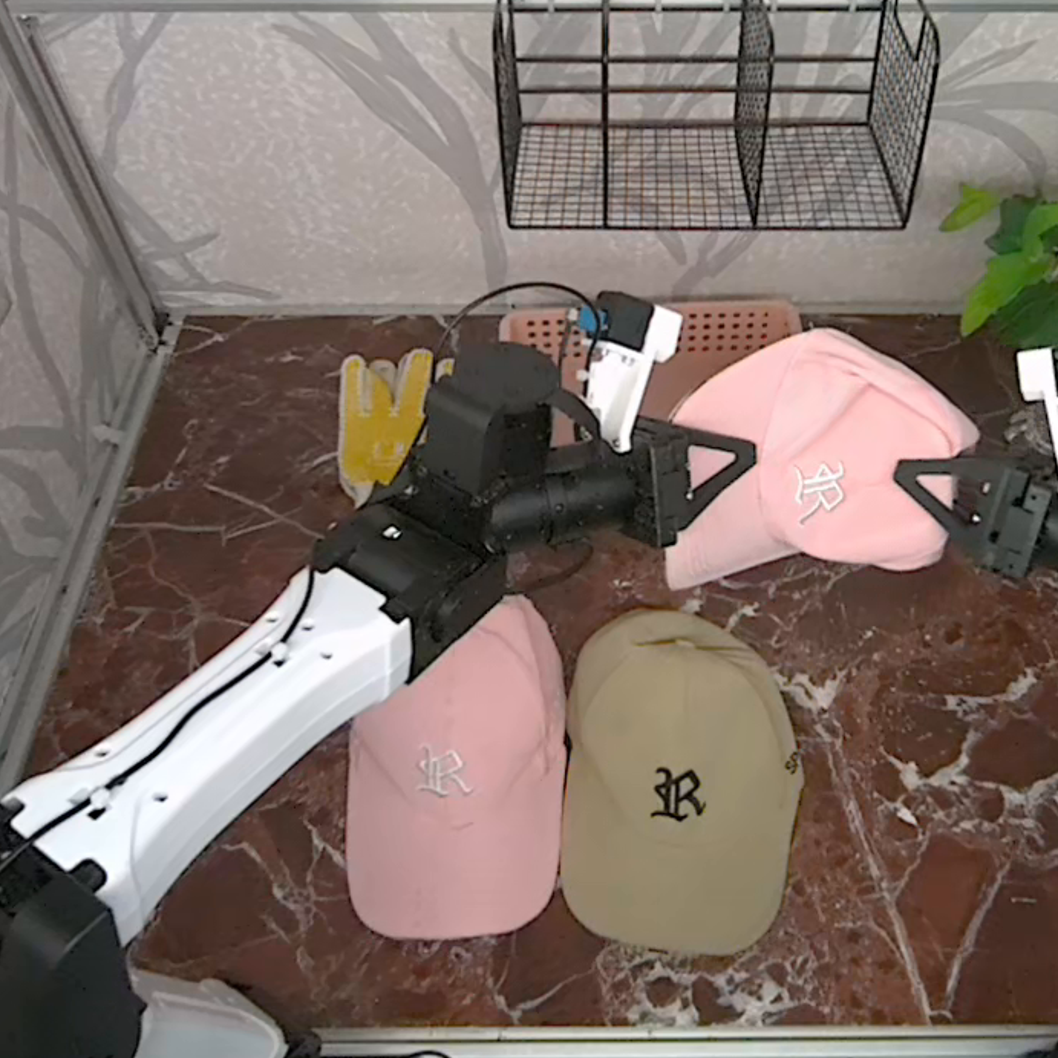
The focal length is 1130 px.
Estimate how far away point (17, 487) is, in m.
1.032
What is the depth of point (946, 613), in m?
1.002
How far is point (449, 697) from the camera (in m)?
0.826
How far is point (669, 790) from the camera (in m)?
0.827
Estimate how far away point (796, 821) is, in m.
0.875
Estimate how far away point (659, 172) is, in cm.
107.9
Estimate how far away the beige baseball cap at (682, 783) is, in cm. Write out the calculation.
Actual size ≈ 18.7 cm
Edge pixels: (562, 783), (803, 783)
Size in pixels = 803 − 562 = 241 px
Depth = focal length × actual size / size in pixels = 1130 × 18.7 / 241 = 87.7 cm
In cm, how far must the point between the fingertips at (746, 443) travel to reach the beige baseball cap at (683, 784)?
27.6
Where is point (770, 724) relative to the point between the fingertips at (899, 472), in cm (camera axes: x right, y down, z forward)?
-7.3, 19.9, 10.8
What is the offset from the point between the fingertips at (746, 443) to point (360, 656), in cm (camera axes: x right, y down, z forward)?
-20.2, 9.4, -20.1
